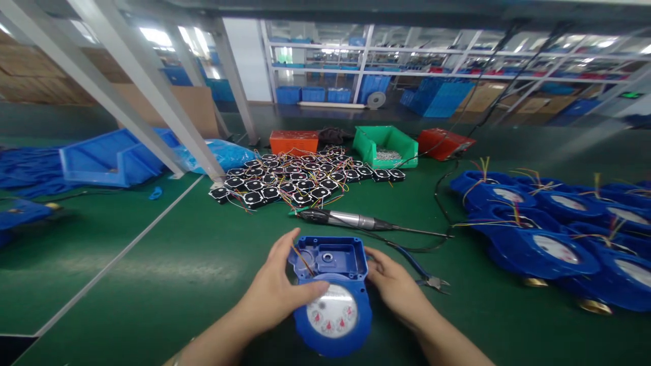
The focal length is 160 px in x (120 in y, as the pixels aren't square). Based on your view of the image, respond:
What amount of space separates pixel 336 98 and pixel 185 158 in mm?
4532

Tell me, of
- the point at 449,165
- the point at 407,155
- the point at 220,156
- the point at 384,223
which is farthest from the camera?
the point at 449,165

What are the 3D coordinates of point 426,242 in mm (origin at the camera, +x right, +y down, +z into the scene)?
(225, 163, 333)

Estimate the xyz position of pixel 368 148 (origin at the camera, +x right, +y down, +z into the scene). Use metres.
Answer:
(0.168, -0.155, 0.537)

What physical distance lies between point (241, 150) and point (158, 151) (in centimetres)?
21.1

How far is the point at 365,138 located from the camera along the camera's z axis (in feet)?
1.831

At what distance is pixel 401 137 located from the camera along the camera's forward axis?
1.873 ft

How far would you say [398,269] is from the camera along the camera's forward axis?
0.737 feet

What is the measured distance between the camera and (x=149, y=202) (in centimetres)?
40.5

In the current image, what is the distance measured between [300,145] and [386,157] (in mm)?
306

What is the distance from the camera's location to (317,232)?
1.207 ft

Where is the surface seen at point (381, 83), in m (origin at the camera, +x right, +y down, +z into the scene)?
(1.420, -2.974, 3.620)

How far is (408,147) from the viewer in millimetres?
541

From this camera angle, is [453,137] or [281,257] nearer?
[281,257]

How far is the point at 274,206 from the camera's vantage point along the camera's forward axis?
407 millimetres

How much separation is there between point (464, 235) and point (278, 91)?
5.371 metres

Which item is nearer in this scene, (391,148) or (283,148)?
(283,148)

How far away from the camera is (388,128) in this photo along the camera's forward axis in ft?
2.080

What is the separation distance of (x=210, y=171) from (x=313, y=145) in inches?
13.00

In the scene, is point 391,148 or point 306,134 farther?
point 391,148

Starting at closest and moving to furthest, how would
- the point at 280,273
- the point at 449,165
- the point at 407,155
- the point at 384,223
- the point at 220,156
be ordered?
the point at 280,273 → the point at 384,223 → the point at 220,156 → the point at 407,155 → the point at 449,165

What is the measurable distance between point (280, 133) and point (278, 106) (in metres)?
4.798

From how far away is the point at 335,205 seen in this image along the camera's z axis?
0.424 m
